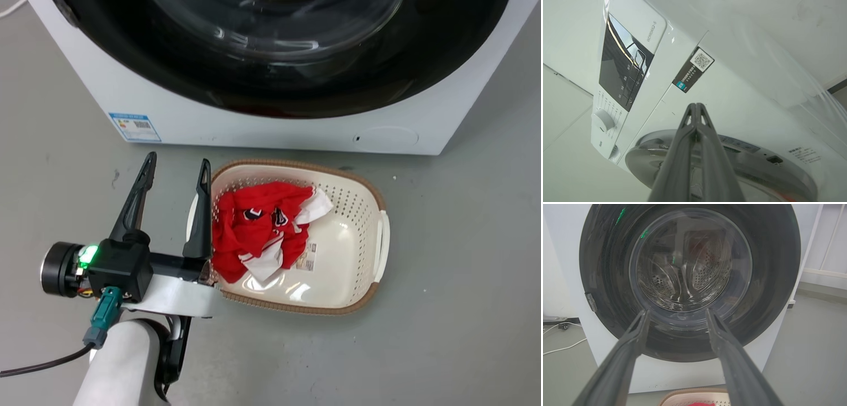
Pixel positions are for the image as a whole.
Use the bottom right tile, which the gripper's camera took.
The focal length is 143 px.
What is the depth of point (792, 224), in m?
0.275
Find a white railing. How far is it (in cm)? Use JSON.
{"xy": [831, 273], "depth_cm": 129.4}
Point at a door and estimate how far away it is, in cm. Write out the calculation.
Position in the image: (612, 276)
Edge pixels: (582, 283), (794, 283)
Apparent size = 794 - 582 = 212 px
Physical size ≈ 48.7 cm
Depth = focal length · physical size / apparent size = 143 · 48.7 / 212 = 32.8 cm
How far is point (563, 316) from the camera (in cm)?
100.4
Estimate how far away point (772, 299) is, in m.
0.353
